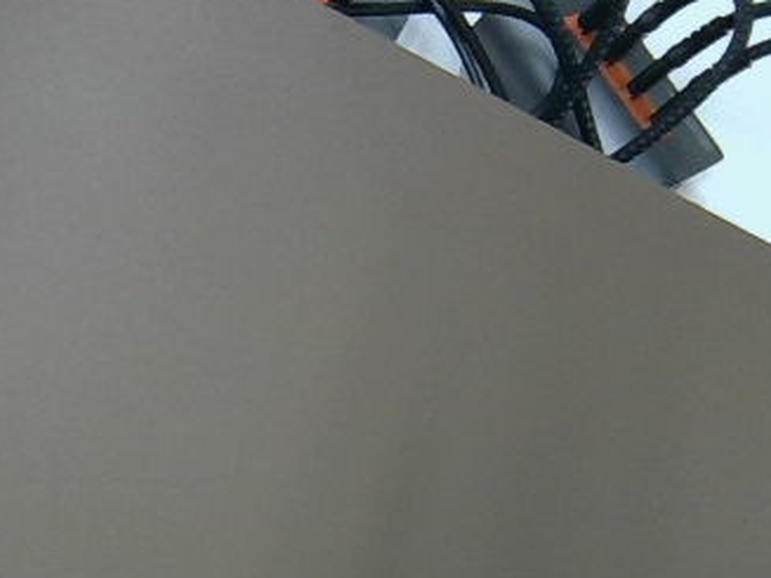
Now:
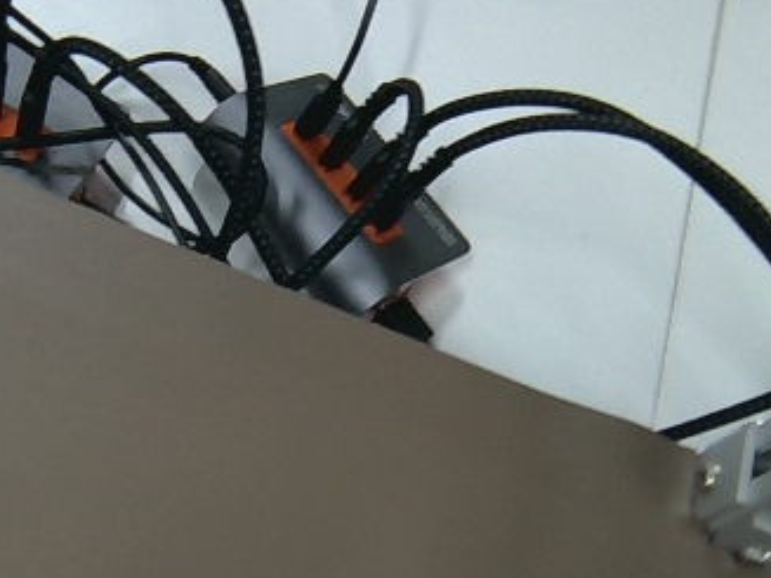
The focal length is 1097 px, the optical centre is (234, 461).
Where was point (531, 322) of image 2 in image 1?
[769, 233]
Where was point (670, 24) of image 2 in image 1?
out of view
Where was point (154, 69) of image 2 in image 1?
out of view
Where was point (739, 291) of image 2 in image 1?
out of view
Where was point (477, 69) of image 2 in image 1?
out of view
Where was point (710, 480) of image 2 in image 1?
out of view
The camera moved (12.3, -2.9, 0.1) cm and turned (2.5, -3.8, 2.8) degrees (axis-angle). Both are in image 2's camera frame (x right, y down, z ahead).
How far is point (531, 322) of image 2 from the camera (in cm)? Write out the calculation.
Same point in image 1: (769, 233)
Lens distortion: small
With the camera's turn undone = (769, 233) rotated by (-2.5, 3.8, -2.8) degrees = (846, 247)
Shift in x = 846 - 531 = 315 px
Pixels from centre = 846 - 234 = 612 px
Depth = (focal length * move right - pixels from centre * move ahead) / shift = (1097 * 12.3 - 612 * 0.1) / 315 = (13493.1 - 61.2) / 315 = 13431.9 / 315 = 42.6 cm
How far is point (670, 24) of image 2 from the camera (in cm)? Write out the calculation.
Same point in image 1: out of view, so can't triangulate
Depth by eye ≈ 50.0 cm
